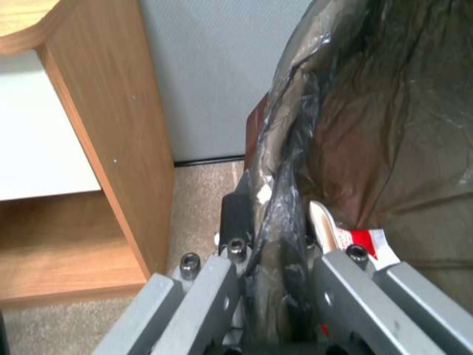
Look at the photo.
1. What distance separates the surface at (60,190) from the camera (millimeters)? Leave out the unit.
336
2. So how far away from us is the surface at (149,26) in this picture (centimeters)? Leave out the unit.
49.9
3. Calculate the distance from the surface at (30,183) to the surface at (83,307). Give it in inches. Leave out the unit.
12.6
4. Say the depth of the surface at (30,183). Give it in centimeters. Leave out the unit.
32.0
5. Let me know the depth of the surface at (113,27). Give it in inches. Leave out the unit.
14.4
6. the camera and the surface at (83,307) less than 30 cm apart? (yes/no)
No.
